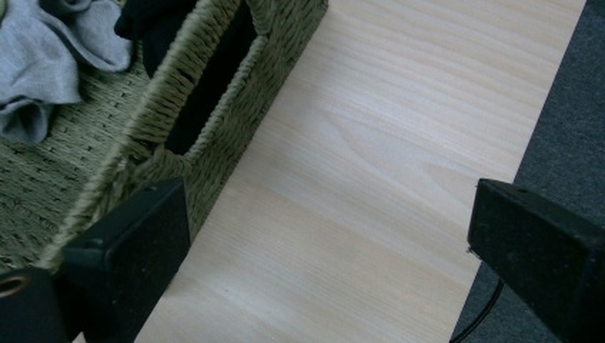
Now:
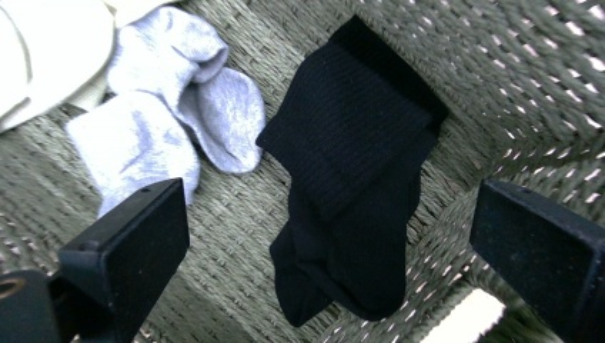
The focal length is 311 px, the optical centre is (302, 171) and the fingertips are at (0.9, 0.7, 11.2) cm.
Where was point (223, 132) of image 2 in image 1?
[99, 46]
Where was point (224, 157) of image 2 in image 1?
[103, 63]
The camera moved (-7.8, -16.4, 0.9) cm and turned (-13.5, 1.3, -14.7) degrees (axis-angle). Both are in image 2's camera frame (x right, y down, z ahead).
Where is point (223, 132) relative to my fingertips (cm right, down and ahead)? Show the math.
In image 1: (99, 46)
Lens distortion: small
Without the rotation = (99, 46) rotated by (13.5, -1.3, 14.7) degrees = (110, -113)
Disparity in y = -113 − 132 = -245 px
Pixels from centre = -113 − 171 = -284 px
Depth = (focal length × move down − pixels from centre × move ahead) / disparity = (311 × (-16.4) − (-284) × 0.9) / (-245) = (-5100.4 − (-255.6)) / (-245) = -4844.8 / (-245) = 19.8 cm
Right of the camera = (x − centre x) × depth / focal length = (223 − 302) × 19.8 / 311 = -5.0 cm
Down from the camera = (y − centre y) × depth / focal length = (132 − 171) × 19.8 / 311 = -2.5 cm
Offset = (right, down, depth) − fingertips = (-5.0, -2.5, 19.8) − (0.9, 0.7, 11.2) = (-5.9, -3.2, 8.6) cm
If I closed now, would that point be between the fingertips? no
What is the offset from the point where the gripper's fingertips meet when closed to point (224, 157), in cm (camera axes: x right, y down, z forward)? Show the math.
In image 1: (103, 63)
Lens distortion: small
Without the rotation = (103, 63) rotated by (13.5, -1.3, 14.7) degrees = (113, -89)
Disparity in y = -89 − 157 = -246 px
Pixels from centre = -89 − 171 = -260 px
Depth = (focal length × move down − pixels from centre × move ahead) / disparity = (311 × (-16.4) − (-260) × 0.9) / (-246) = (-5100.4 − (-234)) / (-246) = -4866.4 / (-246) = 19.8 cm
Right of the camera = (x − centre x) × depth / focal length = (224 − 302) × 19.8 / 311 = -5.0 cm
Down from the camera = (y − centre y) × depth / focal length = (157 − 171) × 19.8 / 311 = -0.9 cm
Offset = (right, down, depth) − fingertips = (-5.0, -0.9, 19.8) − (0.9, 0.7, 11.2) = (-5.9, -1.6, 8.6) cm
If I closed now, would that point be between the fingertips? no
